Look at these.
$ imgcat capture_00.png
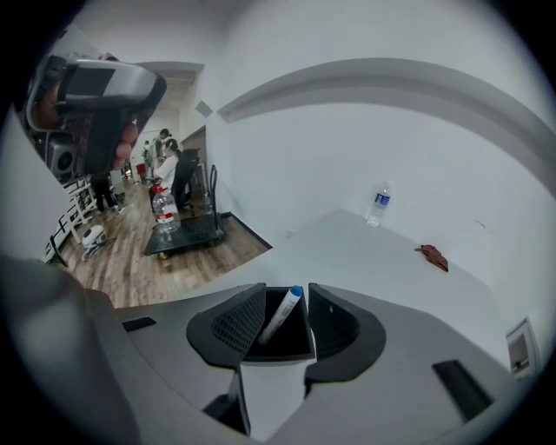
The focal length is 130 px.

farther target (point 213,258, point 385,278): point 213,258
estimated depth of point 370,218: 55.1 cm
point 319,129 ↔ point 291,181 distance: 36.0 cm
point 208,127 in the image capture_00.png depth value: 120.6 cm
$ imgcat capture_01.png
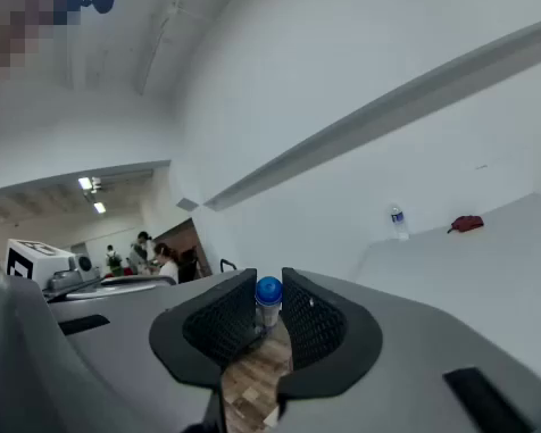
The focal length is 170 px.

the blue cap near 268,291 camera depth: 11.2 cm
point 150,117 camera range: 148.4 cm
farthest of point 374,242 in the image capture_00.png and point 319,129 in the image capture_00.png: point 319,129 in the image capture_00.png
